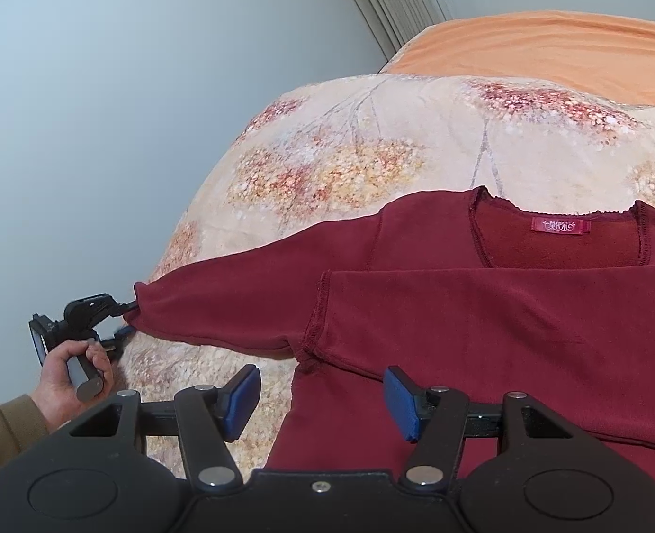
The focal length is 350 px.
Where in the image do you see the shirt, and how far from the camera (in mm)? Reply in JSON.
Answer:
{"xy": [483, 322], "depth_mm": 265}

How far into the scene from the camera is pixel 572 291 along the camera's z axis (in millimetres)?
228

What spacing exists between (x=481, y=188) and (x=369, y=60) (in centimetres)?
226.8

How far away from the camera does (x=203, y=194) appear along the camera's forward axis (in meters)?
0.600

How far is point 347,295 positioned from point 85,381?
0.355 metres

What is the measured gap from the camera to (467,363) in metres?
0.251

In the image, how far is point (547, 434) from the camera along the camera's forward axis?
69mm

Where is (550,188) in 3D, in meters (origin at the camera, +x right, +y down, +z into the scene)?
(0.218, -0.079, 0.293)

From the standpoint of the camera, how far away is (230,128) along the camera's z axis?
1491 mm

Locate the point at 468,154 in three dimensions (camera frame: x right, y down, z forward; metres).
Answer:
(0.160, -0.128, 0.368)

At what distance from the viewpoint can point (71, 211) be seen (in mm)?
1023

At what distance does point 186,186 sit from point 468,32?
1.216 m

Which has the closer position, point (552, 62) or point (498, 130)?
point (498, 130)

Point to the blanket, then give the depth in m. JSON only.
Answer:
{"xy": [364, 142], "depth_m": 0.451}

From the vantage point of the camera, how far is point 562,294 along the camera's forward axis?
23.3 cm

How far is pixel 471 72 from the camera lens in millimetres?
722

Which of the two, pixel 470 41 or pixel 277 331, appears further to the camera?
pixel 470 41

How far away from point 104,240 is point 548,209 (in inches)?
52.82

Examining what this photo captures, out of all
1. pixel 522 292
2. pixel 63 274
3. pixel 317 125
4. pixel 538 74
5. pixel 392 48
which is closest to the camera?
pixel 522 292
